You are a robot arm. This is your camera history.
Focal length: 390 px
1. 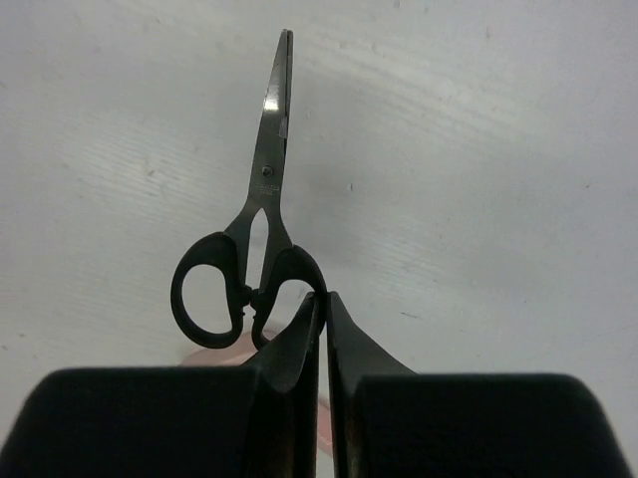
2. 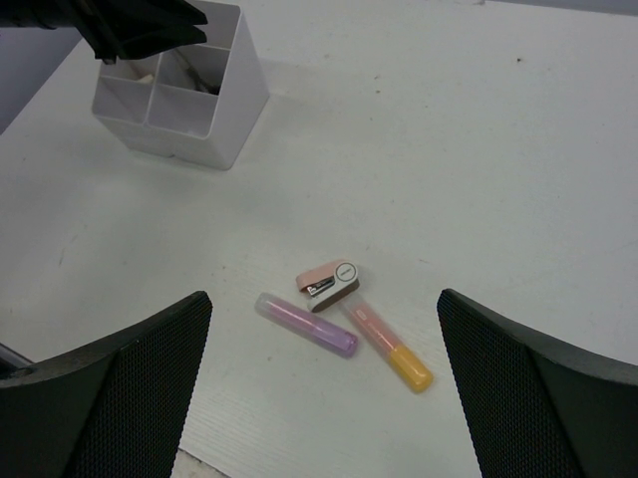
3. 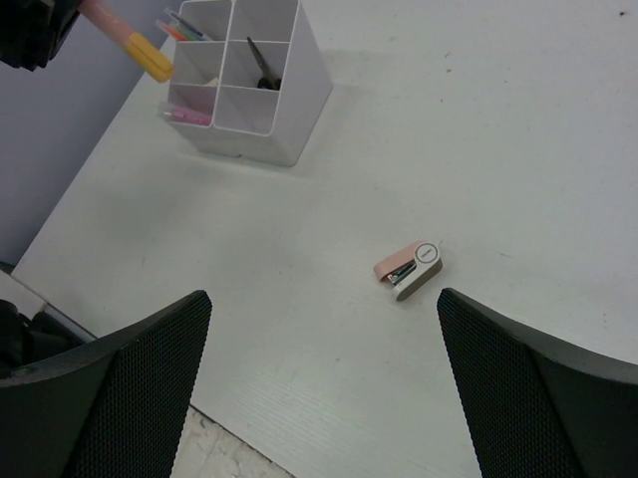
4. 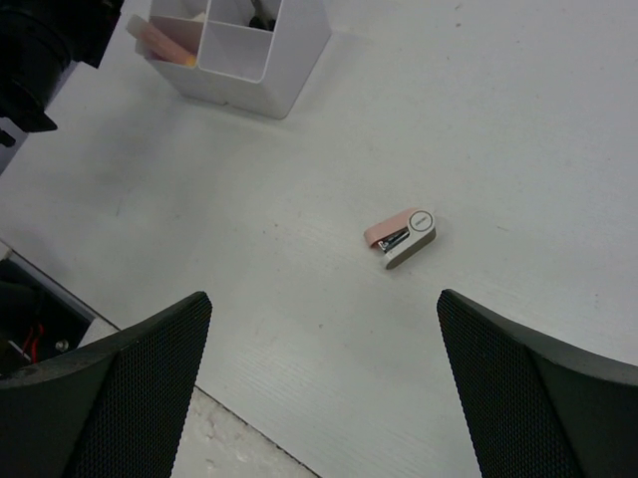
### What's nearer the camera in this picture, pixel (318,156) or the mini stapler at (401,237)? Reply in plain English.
In the comparison between pixel (318,156) and the mini stapler at (401,237), the closer to the camera is the mini stapler at (401,237).

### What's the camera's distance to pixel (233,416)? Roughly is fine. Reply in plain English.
The range from the camera to pixel (233,416) is 38 cm.

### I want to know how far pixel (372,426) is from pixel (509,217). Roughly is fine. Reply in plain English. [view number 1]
The real-world distance between pixel (372,426) and pixel (509,217) is approximately 20 cm.

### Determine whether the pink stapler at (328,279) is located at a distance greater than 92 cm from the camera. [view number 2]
no

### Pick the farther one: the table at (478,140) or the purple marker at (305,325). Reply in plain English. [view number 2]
Checking the table at (478,140) against the purple marker at (305,325), the farther from the camera turns out to be the table.

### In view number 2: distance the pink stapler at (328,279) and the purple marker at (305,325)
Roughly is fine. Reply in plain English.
The estimated distance from the purple marker at (305,325) to the pink stapler at (328,279) is 5 cm.

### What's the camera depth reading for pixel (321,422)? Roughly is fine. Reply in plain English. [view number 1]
The range from the camera to pixel (321,422) is 9 cm.

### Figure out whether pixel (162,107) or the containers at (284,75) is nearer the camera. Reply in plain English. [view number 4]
Of pixel (162,107) and the containers at (284,75), the one nearer the lens is the containers at (284,75).

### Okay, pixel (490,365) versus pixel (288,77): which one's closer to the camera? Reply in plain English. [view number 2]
Comparing how far pixel (490,365) and pixel (288,77) are from the camera, the nearer is pixel (490,365).

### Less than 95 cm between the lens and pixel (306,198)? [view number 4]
yes

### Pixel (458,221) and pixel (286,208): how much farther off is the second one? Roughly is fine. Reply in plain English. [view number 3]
Seen from the camera, pixel (286,208) lies further off than pixel (458,221) by about 9 cm.

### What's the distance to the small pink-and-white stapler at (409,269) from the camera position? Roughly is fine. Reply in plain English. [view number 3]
The small pink-and-white stapler at (409,269) appears at a camera distance of 38 cm.

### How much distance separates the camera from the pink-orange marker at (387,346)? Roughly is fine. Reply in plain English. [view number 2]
The estimated depth of the pink-orange marker at (387,346) from the camera is 38 cm.

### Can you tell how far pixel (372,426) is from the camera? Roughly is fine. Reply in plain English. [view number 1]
Pixel (372,426) is at a depth of 3 cm.

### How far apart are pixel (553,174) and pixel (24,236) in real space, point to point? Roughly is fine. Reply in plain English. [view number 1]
The segment joining pixel (553,174) and pixel (24,236) has a length of 28 cm.

